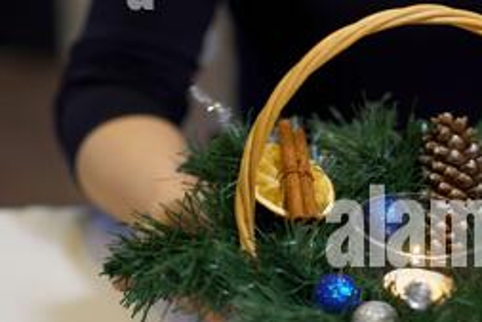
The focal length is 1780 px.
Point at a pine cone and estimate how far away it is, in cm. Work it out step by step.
Pixel: (456, 161)
Endpoints: (435, 117), (475, 197)
Apparent size = sqrt((475 - 435)**2 + (197 - 117)**2) = 89 px
Real size ~ 6.5 cm
Depth = focal length * real size / apparent size = 1780 * 6.5 / 89 = 130.0 cm
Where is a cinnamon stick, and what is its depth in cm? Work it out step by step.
Pixel: (290, 172)
Endpoints: (284, 120), (296, 218)
Apparent size = sqrt((296 - 284)**2 + (218 - 120)**2) = 99 px
Real size ~ 7.0 cm
Depth = focal length * real size / apparent size = 1780 * 7.0 / 99 = 125.9 cm
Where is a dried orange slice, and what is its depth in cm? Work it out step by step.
Pixel: (275, 187)
Endpoints: (256, 172), (334, 199)
Apparent size = sqrt((334 - 256)**2 + (199 - 172)**2) = 83 px
Real size ~ 6.0 cm
Depth = focal length * real size / apparent size = 1780 * 6.0 / 83 = 128.7 cm
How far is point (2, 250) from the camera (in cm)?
153.0
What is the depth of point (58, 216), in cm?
158.7
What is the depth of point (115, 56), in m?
1.643
